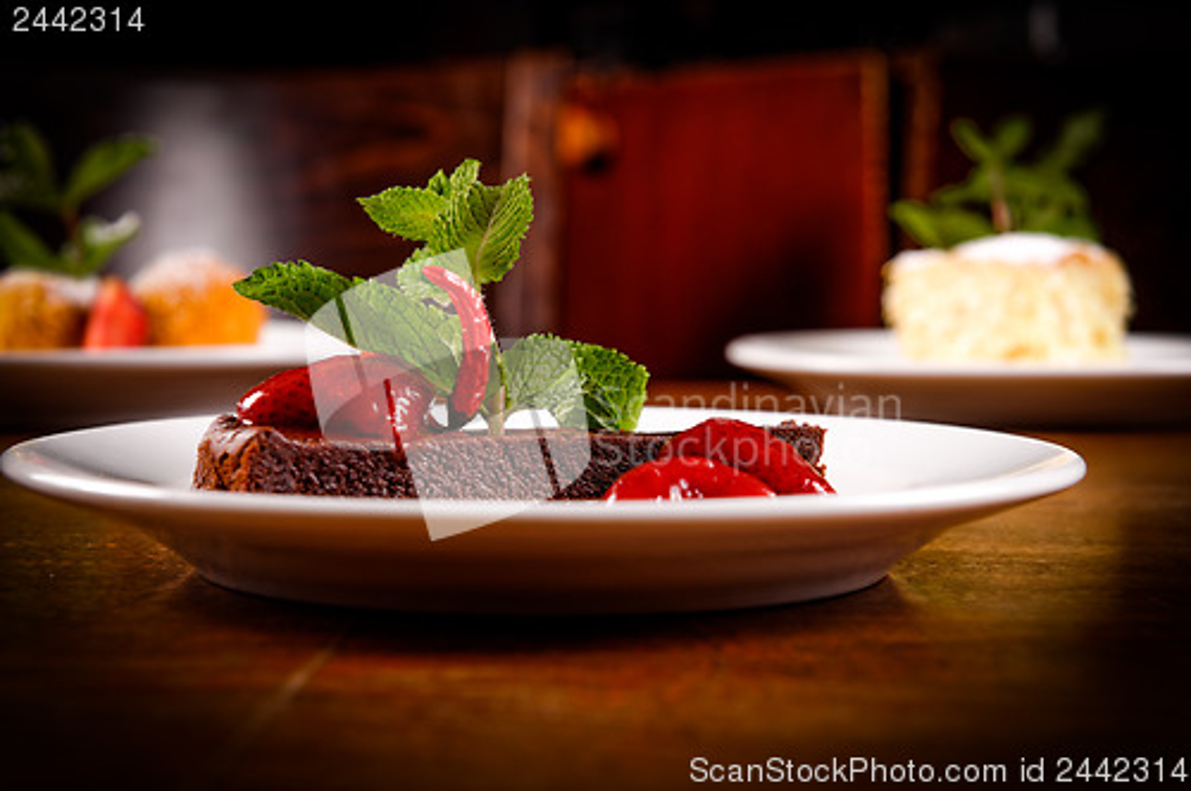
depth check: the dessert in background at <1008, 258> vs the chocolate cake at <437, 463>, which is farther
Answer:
The dessert in background.
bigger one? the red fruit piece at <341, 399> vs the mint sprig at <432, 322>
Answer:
The mint sprig.
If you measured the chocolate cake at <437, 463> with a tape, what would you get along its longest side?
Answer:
Roughly 0.110 meters.
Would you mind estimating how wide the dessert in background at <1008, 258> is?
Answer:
Roughly 0.089 meters.
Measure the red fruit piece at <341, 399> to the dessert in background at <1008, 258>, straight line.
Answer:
Roughly 0.370 meters.
